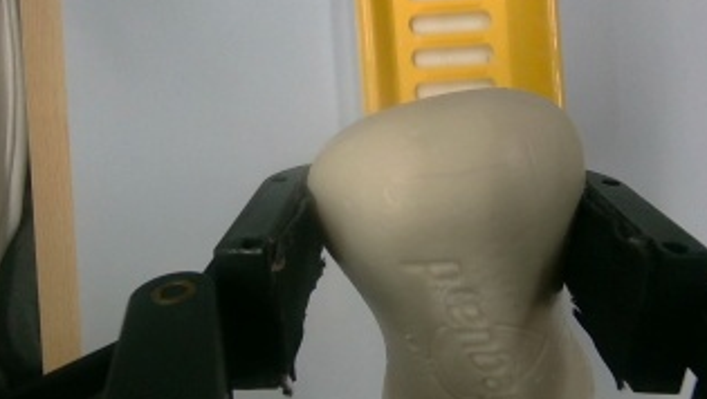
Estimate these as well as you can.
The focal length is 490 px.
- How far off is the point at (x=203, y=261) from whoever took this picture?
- 26.8 cm
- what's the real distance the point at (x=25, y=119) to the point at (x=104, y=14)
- 7.9 cm
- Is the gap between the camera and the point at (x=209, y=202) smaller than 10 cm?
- nope
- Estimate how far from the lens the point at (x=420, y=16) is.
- 24.1 cm
